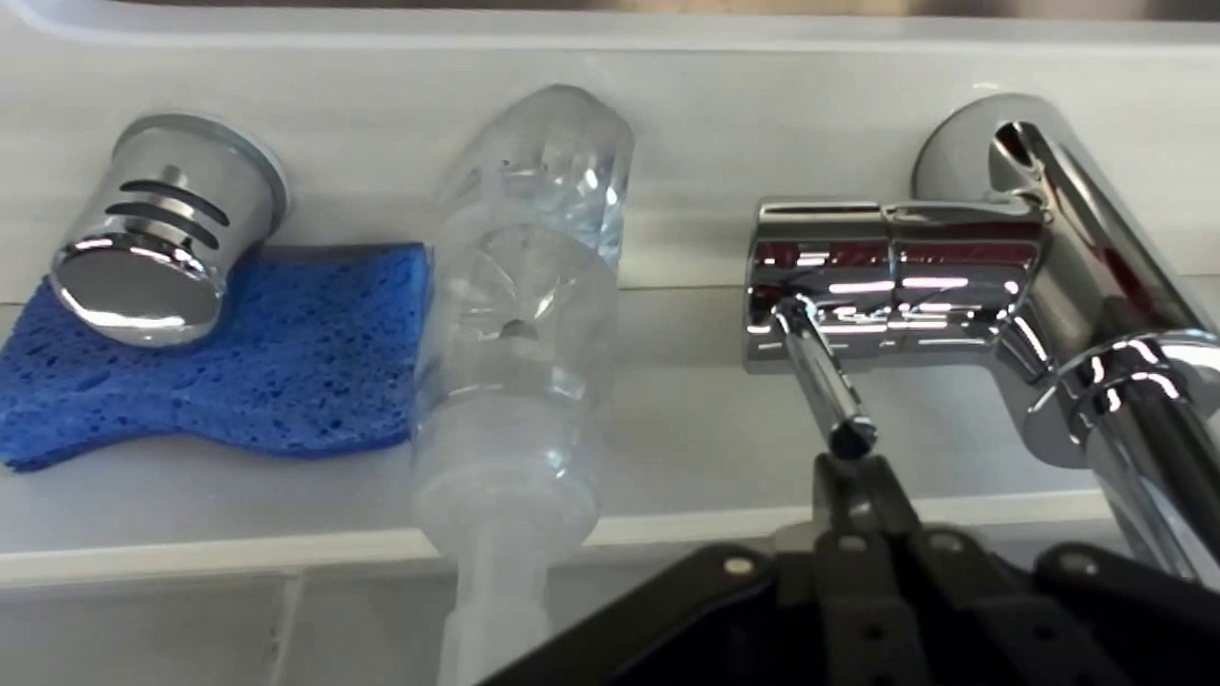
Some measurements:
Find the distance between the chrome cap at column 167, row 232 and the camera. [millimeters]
208 mm.
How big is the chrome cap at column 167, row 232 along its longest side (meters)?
0.069 m.
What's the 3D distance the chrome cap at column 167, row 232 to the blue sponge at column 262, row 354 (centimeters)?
4.1 cm.
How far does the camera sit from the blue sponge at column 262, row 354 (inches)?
9.2 in.
